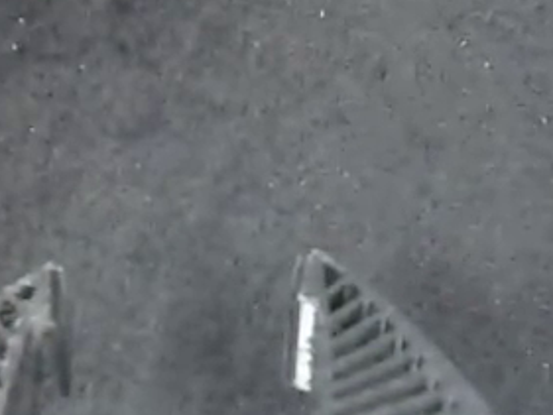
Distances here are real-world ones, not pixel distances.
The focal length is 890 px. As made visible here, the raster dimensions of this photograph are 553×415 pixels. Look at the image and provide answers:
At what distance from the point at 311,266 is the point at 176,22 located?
61 mm

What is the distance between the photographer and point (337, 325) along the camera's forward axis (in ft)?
0.393

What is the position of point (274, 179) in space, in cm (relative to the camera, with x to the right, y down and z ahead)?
(0.0, -0.5, 16.4)

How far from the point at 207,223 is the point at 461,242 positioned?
0.046 metres

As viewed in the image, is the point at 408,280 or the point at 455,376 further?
the point at 408,280

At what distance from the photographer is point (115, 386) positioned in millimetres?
153

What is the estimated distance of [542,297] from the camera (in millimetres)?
167

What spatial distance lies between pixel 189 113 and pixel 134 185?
0.017 m

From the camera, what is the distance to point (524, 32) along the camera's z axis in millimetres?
177

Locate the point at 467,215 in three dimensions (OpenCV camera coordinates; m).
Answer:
(0.034, 0.001, 0.168)

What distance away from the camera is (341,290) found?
12.7cm

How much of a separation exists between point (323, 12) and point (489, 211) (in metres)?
0.048

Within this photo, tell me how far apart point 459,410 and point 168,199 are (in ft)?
0.241

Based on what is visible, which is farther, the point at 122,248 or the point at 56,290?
the point at 122,248

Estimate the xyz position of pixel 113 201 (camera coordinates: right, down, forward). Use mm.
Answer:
(-29, -1, 159)

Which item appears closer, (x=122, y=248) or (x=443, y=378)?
(x=443, y=378)

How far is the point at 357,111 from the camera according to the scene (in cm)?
16.9

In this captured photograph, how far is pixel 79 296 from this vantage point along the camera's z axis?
15.5 centimetres

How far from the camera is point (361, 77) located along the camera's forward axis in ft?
0.559

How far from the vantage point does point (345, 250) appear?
0.537ft

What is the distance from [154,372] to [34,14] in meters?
0.070

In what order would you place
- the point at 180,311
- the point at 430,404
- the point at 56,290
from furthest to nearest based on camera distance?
the point at 180,311 → the point at 56,290 → the point at 430,404

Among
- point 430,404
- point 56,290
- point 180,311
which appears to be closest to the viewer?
point 430,404
